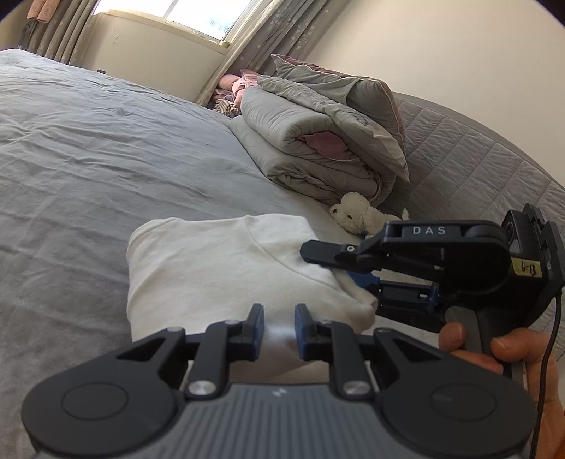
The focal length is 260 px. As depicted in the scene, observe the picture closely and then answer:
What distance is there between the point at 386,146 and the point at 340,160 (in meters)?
0.153

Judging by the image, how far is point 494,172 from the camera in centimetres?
70.1

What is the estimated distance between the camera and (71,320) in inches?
5.98

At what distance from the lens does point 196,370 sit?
0.067 m

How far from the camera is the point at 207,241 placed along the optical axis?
7.81 inches

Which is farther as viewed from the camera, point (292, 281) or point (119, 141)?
point (119, 141)

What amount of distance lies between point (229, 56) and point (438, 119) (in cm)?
180.7

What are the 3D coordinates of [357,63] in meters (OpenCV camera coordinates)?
(0.575, -1.359, 1.526)

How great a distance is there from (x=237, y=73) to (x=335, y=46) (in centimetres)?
91.1

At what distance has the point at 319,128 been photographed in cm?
71.2

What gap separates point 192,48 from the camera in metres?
1.744

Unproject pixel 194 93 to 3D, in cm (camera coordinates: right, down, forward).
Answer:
(-76.3, -141.1, 201.0)

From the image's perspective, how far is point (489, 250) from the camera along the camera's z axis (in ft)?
0.370

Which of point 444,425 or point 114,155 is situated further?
point 114,155

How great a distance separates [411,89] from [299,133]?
97.3 cm

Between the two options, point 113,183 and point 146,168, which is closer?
point 113,183

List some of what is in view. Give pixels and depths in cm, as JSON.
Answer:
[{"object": "grey bed sheet", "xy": [105, 159], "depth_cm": 35.9}, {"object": "white plush toy", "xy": [360, 215], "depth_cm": 70.6}, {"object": "quilted headboard", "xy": [494, 169], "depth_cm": 70.3}, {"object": "folded grey duvet", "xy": [317, 141], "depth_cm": 72.7}, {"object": "folded white garment", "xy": [226, 268], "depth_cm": 17.9}]

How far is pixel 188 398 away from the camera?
57mm
